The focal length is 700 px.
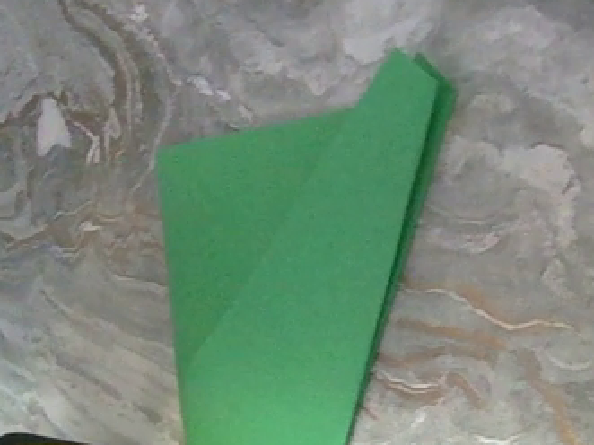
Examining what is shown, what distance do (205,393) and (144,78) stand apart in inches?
3.34

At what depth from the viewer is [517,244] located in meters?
0.117

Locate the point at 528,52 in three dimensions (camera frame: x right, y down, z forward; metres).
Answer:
(0.038, -0.028, 0.116)

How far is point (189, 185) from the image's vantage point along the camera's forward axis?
0.180m

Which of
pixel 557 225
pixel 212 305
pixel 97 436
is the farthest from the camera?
pixel 97 436

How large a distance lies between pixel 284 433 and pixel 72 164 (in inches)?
4.45

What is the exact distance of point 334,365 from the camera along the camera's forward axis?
0.146 meters

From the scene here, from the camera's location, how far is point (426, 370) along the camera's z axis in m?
0.131

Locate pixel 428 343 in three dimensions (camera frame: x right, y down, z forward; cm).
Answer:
(2.5, 2.3, 13.0)

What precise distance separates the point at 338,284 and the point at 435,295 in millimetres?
23

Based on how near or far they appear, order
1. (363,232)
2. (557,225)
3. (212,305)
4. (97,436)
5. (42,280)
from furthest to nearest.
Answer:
(42,280) > (97,436) > (212,305) > (363,232) > (557,225)

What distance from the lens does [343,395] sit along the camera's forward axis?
144 millimetres

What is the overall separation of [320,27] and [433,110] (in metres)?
0.034

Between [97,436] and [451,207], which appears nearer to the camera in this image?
[451,207]

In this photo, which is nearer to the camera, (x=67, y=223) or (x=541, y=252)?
(x=541, y=252)

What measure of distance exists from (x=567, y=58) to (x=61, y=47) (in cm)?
16.3

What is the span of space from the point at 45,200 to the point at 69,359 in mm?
53

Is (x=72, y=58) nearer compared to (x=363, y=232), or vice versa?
(x=363, y=232)

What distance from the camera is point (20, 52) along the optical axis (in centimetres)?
24.3

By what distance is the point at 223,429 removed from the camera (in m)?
0.172

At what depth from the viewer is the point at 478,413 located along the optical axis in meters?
0.123

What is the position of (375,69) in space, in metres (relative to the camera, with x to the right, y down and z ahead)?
(0.015, -0.029, 0.138)

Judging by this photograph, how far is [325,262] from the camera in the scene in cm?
14.7
